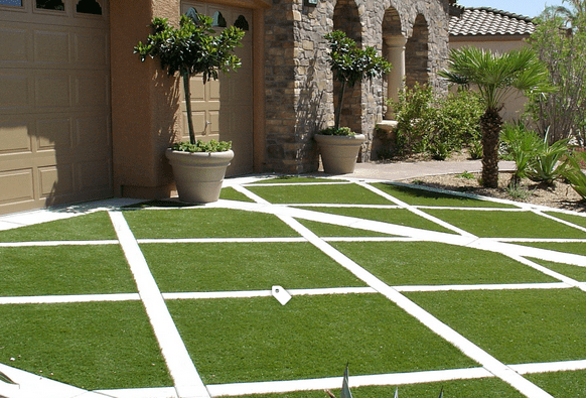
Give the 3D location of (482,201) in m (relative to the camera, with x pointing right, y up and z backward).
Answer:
(3.16, -0.03, -11.86)

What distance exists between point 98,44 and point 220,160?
2479mm

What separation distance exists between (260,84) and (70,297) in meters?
8.32

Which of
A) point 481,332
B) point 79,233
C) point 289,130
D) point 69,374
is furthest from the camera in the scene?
point 289,130

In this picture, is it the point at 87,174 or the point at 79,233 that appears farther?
the point at 87,174

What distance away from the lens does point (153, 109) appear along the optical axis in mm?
10507

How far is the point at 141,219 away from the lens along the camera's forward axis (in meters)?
9.41

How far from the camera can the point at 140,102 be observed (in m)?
10.5

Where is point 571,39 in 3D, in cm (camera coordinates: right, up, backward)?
(618, 353, -1585)

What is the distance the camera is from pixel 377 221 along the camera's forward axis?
32.1ft

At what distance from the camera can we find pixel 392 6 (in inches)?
678

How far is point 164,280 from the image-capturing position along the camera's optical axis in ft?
21.9

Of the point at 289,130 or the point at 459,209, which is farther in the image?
the point at 289,130

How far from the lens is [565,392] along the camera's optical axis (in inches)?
173

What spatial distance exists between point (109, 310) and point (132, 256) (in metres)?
1.77

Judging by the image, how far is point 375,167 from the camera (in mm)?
15687

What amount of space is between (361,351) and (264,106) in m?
9.25

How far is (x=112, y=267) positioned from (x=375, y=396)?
143 inches

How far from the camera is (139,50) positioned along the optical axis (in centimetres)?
1017

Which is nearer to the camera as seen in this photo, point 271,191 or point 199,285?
point 199,285

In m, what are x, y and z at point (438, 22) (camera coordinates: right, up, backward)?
(4.08, 4.94, -20.04)

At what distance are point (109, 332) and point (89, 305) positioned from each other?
67cm

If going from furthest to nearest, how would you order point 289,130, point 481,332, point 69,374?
1. point 289,130
2. point 481,332
3. point 69,374
